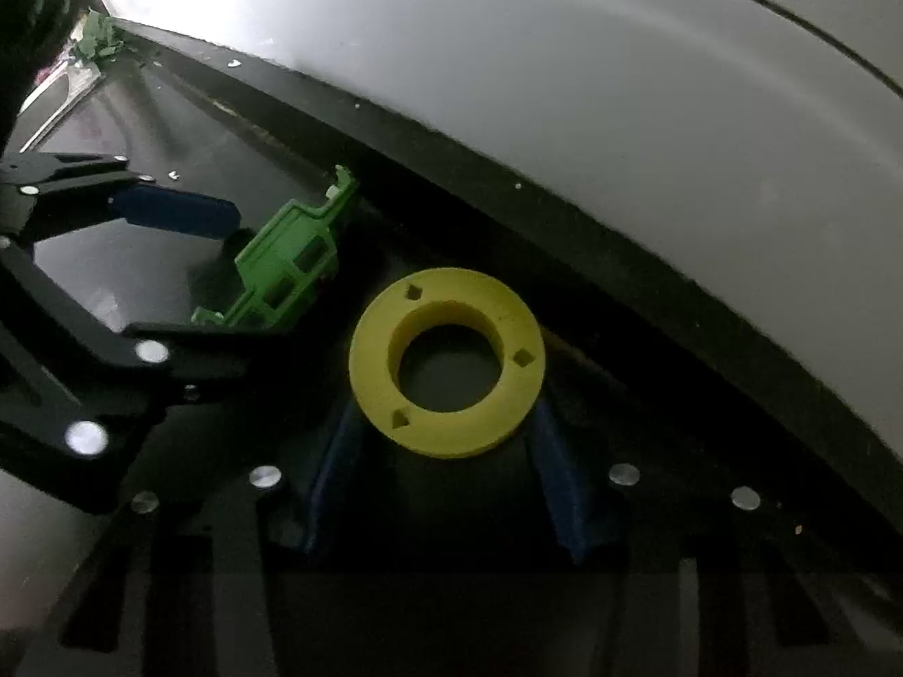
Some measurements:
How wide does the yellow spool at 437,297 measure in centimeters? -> 5.6 centimetres
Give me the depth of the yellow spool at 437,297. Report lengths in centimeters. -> 12.6 centimetres
